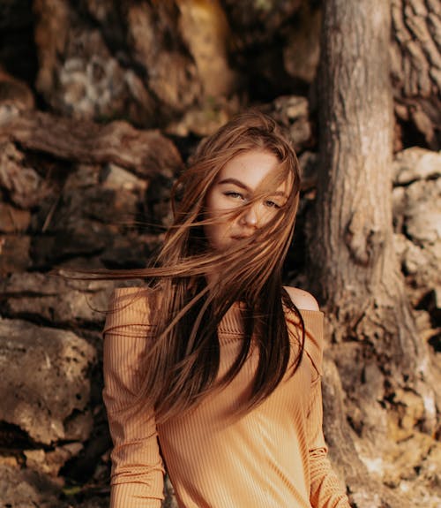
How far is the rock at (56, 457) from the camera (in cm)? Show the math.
Endpoints: (23, 455), (83, 444)
Real span ≈ 34.9 cm
Span in pixels = √((83 − 23)² + (455 − 444)²) = 61 px
Focal length ≈ 590 px
Depth = focal length × real span / span in pixels = 590 × 34.9 / 61 = 337.6 cm
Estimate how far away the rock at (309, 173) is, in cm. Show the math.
Endpoints: (307, 150), (307, 190)
Real span ≈ 31.1 cm
Span in pixels = 190 − 150 = 40 px
Depth = focal length × real span / span in pixels = 590 × 31.1 / 40 = 458.7 cm
